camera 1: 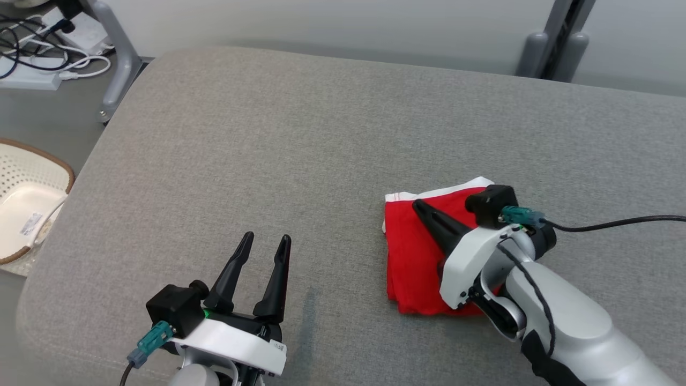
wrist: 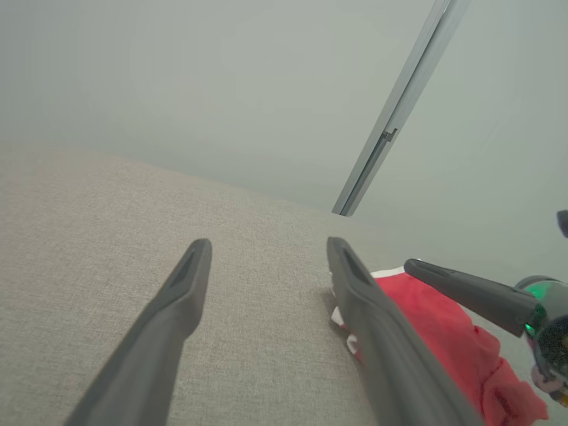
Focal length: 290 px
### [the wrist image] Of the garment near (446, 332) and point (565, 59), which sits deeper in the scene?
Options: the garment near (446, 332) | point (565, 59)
point (565, 59)

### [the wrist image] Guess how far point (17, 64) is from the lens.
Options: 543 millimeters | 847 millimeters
543 millimeters

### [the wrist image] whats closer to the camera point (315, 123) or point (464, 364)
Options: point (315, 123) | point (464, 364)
point (464, 364)

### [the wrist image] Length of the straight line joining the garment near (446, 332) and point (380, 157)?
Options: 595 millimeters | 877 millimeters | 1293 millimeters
595 millimeters

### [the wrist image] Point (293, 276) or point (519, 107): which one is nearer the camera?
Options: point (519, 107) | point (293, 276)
point (293, 276)

